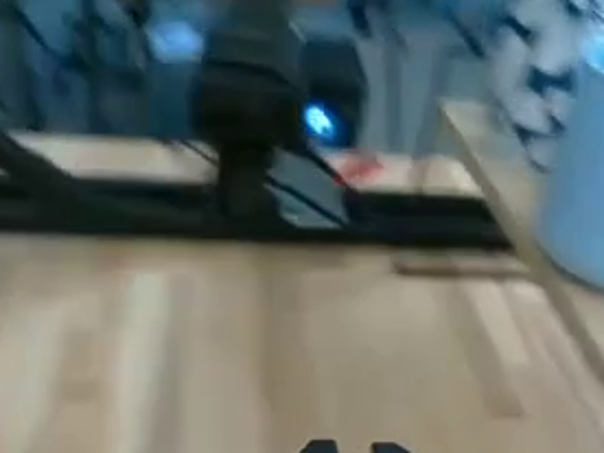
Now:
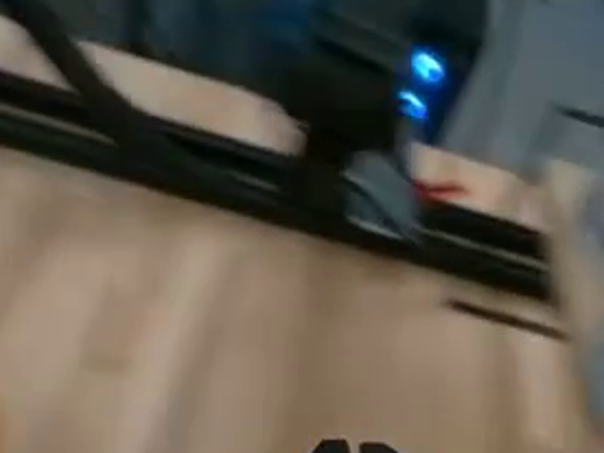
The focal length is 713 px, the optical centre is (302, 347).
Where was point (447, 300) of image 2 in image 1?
[393, 271]
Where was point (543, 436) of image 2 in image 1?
[519, 361]
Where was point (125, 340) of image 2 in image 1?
[93, 368]
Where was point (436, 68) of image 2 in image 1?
[328, 125]
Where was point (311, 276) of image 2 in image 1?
[259, 278]
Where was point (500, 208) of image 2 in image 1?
[415, 182]
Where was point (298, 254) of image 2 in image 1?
[242, 263]
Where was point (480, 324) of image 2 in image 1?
[432, 285]
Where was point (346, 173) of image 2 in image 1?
[269, 173]
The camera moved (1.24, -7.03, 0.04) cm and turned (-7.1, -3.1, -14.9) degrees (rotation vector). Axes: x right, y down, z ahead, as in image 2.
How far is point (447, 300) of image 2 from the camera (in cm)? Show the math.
In image 1: (393, 271)
Lens distortion: small
With the camera's turn undone = (393, 271) rotated by (7.1, 3.1, 14.9) degrees = (463, 212)
Parallax in y = 212 - 300 = -88 px
Pixels from centre = 212 - 347 = -135 px
Depth = (focal length * move down - pixels from centre * move ahead) / parallax = (713 * (-7.03) - (-135) * 0.04) / (-88) = (-5012.39 - (-5.4)) / (-88) = -5006.99 / (-88) = 56.9 cm
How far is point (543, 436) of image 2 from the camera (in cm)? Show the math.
In image 1: (519, 361)
Lens distortion: small
With the camera's turn undone = (519, 361) rotated by (7.1, 3.1, 14.9) degrees = (562, 334)
Parallax in y = 334 - 436 = -102 px
Pixels from centre = 334 - 347 = -13 px
Depth = (focal length * move down - pixels from centre * move ahead) / parallax = (713 * (-7.03) - (-13) * 0.04) / (-102) = (-5012.39 - (-0.52)) / (-102) = -5011.87 / (-102) = 49.1 cm
